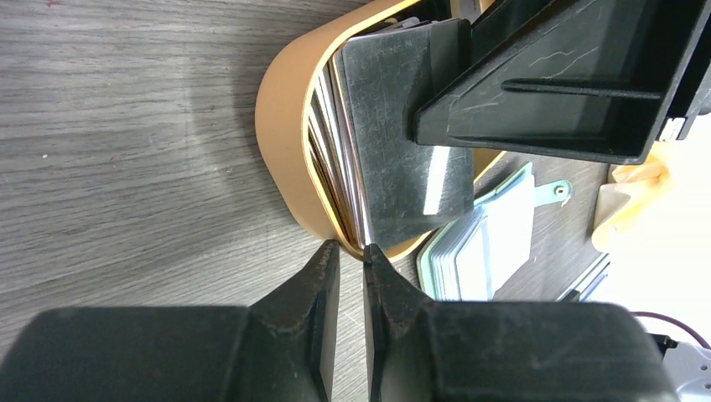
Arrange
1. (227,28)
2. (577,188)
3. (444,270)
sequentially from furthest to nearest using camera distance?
(577,188) > (444,270) > (227,28)

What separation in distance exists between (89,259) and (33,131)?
4.4 centimetres

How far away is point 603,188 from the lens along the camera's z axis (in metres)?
0.535

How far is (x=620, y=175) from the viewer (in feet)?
1.761

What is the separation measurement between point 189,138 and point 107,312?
0.375 feet

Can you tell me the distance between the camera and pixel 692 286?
62.6cm

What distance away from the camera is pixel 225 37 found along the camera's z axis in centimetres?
13.5

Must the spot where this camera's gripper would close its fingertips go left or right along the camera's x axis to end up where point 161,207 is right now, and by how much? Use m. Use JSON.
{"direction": "left", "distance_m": 0.069}

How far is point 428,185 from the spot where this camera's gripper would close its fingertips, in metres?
0.042

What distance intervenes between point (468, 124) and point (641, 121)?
56 mm

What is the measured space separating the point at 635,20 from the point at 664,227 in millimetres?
698

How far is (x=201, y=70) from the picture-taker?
0.132 meters

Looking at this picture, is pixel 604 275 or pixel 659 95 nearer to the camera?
pixel 659 95

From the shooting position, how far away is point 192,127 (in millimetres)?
135

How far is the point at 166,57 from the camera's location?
124mm

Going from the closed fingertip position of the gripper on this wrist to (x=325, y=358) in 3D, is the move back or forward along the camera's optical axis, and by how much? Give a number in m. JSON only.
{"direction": "back", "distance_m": 0.065}

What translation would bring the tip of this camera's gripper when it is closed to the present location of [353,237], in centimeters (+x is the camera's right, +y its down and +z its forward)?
(0.2, -0.4, -0.1)

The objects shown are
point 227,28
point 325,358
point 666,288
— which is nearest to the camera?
point 325,358

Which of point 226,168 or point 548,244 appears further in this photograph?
point 548,244

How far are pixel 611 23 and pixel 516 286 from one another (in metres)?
0.333

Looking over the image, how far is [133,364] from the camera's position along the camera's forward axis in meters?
0.030

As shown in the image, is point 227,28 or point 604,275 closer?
point 227,28

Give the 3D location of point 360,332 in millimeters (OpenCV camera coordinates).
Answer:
(4, 82, 230)

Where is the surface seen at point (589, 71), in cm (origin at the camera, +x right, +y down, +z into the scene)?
(8.0, -4.5, 12.3)

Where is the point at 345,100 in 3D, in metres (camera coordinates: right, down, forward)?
(-0.003, -0.036, 0.127)

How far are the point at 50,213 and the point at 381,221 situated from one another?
0.367 ft

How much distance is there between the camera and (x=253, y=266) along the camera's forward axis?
6.53 inches
